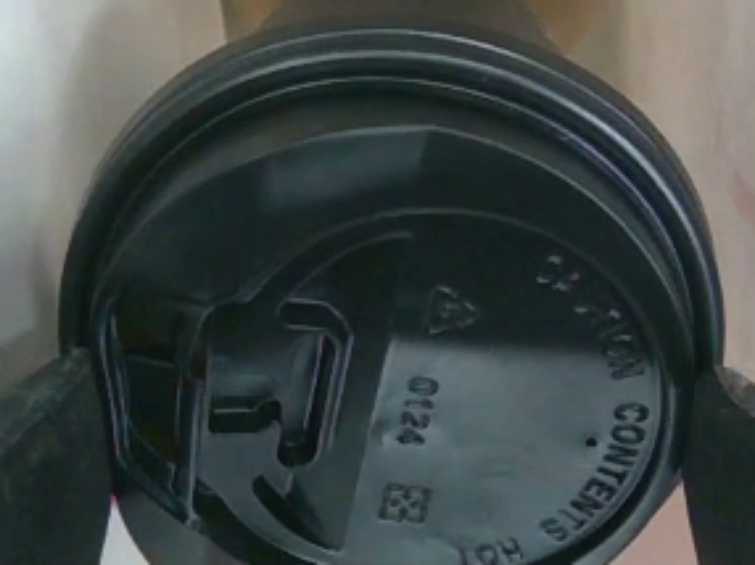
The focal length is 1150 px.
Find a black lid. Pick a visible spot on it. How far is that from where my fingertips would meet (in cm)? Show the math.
Where the fingertips would meet: at (398, 382), depth ≈ 14.9 cm
Black lid: at (392, 315), depth ≈ 13.4 cm
Ahead = object depth − fingertip depth = 13.4 − 14.9 = -1.5 cm
Right of the fingertips ≈ 0.0 cm
Down from the fingertips ≈ -1.0 cm
Total distance = √(ahead² + right² + down²) = √((-1.5)² + 0.0² + (-1.0)²) = 1.8 cm
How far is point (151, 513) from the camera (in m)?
0.143
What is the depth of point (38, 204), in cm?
15.6
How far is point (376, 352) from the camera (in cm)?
13.6
